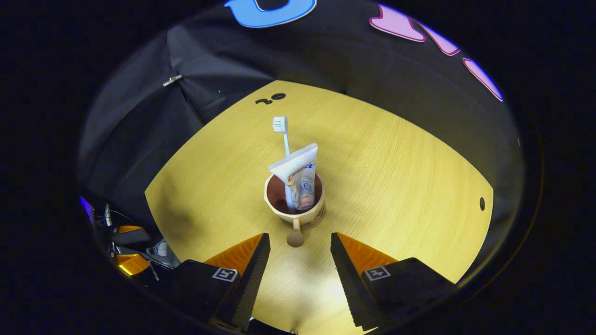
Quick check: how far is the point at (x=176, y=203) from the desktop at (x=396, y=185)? approx 559 mm
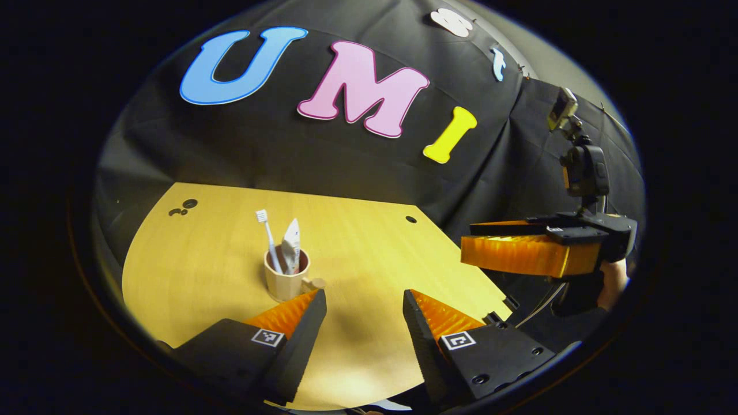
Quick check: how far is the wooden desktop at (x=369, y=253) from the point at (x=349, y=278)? approx 124 mm
